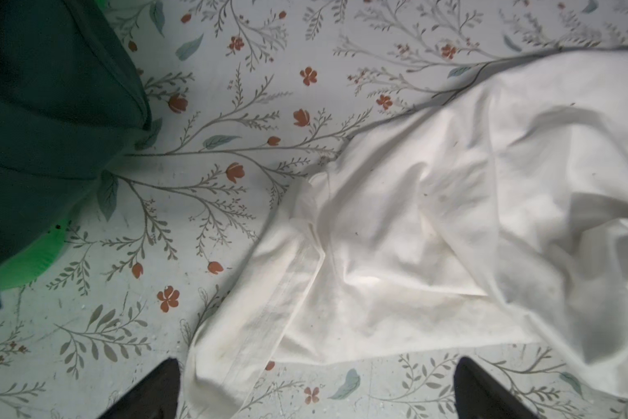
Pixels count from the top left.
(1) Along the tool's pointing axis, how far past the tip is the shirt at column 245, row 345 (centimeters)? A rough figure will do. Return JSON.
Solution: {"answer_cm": 8}
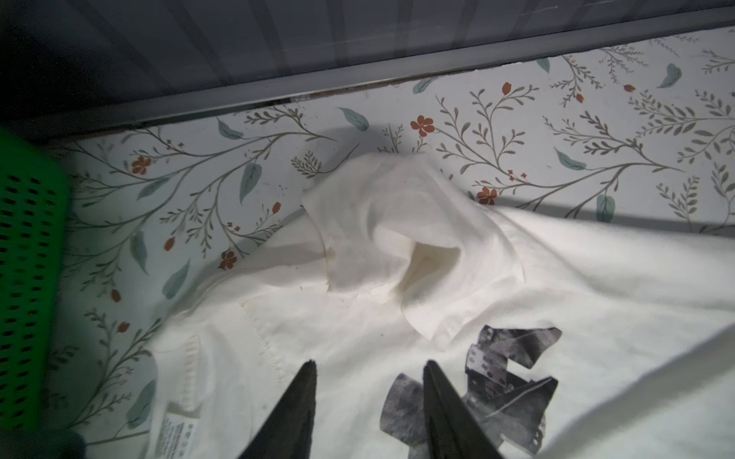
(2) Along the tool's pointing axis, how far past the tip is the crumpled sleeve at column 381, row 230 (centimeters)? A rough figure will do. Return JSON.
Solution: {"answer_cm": 8}
